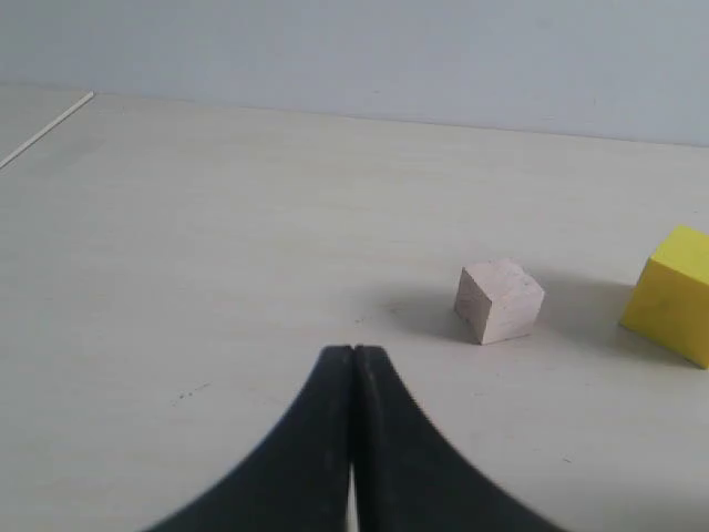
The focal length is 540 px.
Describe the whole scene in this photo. Two blocks, one pale pinkish and one yellow, rest on the right side of a pale, slightly marked surface. A plain light grey-blue background runs along the top, and dark gripper fingers reach in from the bottom. The yellow block is partly cut off by the right edge of the photo.
Point (486,115) is how far from the camera? Give it in metres. A rough figure will do. ~0.66 m
Let me know how far beyond point (208,483) the smallest whitish cube at pixel (501,298) sits along the viewing direction. Give it in metres. A rough figure will do. ~0.07 m
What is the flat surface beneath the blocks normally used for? It is normally used for placing things on or working on.
Estimate how far from the lens point (628,432) is. Give it in metres. A rough figure will do. ~0.32 m
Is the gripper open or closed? The gripper looks closed, with its two dark fingertips together.
Point (435,33) or the yellow cube at pixel (674,296): which one is farther away from the camera? Point (435,33)
